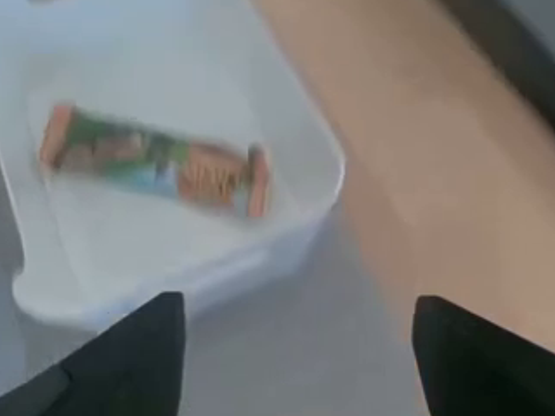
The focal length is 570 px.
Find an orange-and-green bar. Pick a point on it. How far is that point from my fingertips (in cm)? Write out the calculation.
Where the fingertips would meet: pixel (303, 335), depth ≈ 10.9 cm
Orange-and-green bar: pixel (153, 160), depth ≈ 29.8 cm
Forward = object depth − fingertip depth = 29.8 − 10.9 = 18.9 cm
Right of the fingertips ≈ -6.0 cm
Down from the fingertips ≈ -6.0 cm
Distance = √(forward² + right² + down²) = √(18.9² + (-6.0)² + (-6.0)²) = 20.7 cm
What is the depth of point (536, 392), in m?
0.07
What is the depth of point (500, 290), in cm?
27.8
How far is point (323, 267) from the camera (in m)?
0.29
